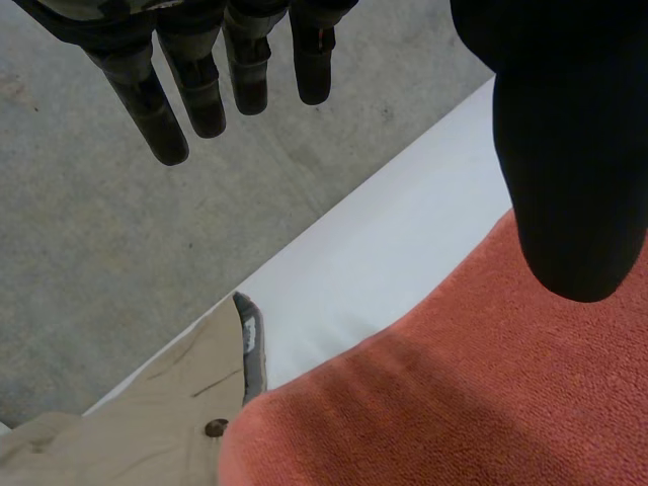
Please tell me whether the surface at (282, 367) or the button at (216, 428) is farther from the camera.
surface at (282, 367)
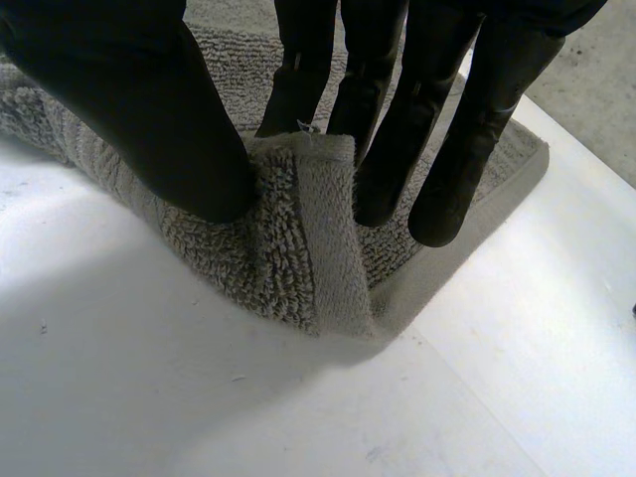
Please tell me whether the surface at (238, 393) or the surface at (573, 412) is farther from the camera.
surface at (573, 412)
